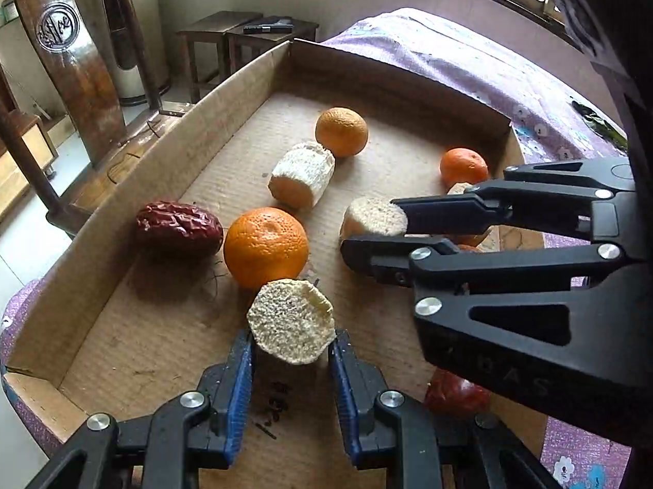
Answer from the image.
Can you estimate how wide the pale cut chunk at (291, 323) actually is, in centimeters?
3.2
Give me the depth of the orange at (265, 242). (Unit: centimeters)
12.0
